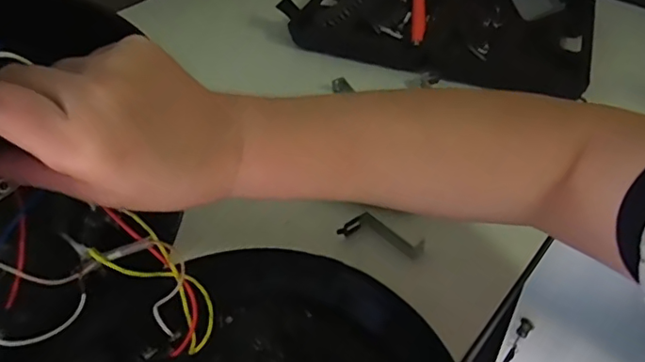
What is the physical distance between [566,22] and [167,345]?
0.562m

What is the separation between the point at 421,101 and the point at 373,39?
32.8 cm

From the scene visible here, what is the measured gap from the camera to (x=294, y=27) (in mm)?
615

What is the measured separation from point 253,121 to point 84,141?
7.7cm

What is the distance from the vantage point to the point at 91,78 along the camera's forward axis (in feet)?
0.718

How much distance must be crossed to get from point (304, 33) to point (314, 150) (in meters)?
0.384

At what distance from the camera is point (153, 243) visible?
0.326 meters

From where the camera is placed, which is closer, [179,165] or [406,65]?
[179,165]

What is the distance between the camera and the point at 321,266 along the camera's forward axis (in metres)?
0.358

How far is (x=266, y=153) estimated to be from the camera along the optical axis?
10.27 inches

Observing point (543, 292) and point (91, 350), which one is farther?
point (543, 292)

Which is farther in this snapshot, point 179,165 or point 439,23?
point 439,23

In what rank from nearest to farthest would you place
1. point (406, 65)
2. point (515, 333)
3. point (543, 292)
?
1. point (406, 65)
2. point (543, 292)
3. point (515, 333)

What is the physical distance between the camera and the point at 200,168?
24.9cm

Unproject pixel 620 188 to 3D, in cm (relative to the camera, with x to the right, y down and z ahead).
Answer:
(15.5, 0.4, 26.5)

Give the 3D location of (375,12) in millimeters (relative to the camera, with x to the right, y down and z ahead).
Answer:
(66, -210, 636)

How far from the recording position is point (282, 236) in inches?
16.96

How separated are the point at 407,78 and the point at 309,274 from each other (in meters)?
0.295

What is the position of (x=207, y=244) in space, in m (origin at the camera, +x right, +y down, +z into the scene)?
(-0.090, 0.050, 0.429)

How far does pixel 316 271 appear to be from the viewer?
35.9cm

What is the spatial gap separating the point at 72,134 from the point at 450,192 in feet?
0.611

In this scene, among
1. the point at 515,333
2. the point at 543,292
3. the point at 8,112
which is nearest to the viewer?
the point at 8,112

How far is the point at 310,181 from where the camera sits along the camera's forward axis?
0.271 m
